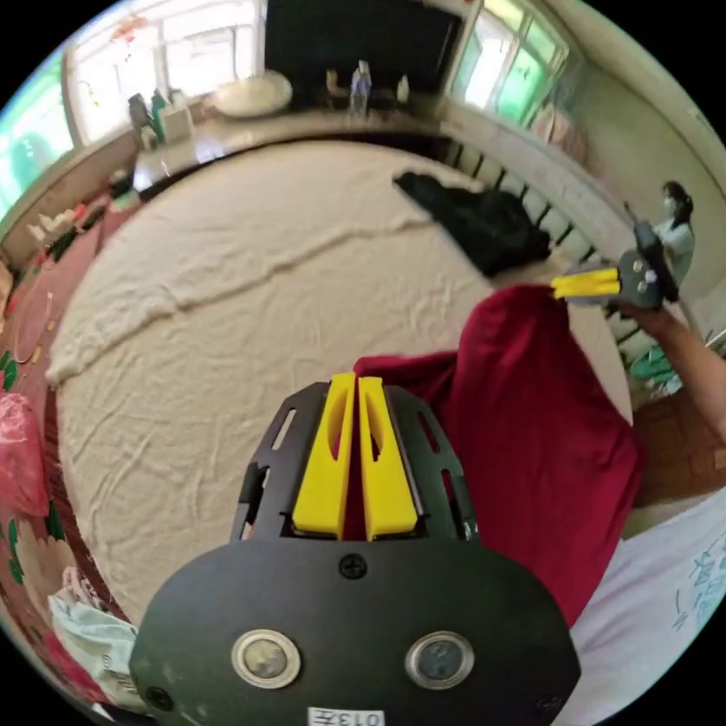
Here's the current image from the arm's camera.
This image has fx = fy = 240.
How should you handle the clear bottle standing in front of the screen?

Grip it gently and keep it upright.

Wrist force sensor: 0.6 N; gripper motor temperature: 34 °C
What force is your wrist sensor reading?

My wrist force sensor reads 0.6 N.

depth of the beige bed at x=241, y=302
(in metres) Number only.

0.307

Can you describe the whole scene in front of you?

I'm looking over a large surface covered with a wrinkled beige cloth, with a dark red cloth held out near my gripper and a black garment farther away. Another gripper with yellow fingers is held by a person on the right. At the far side there are bright windows, a dark screen and a ledge with bottles and other items.

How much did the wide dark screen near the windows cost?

I can't tell its price from what I see.

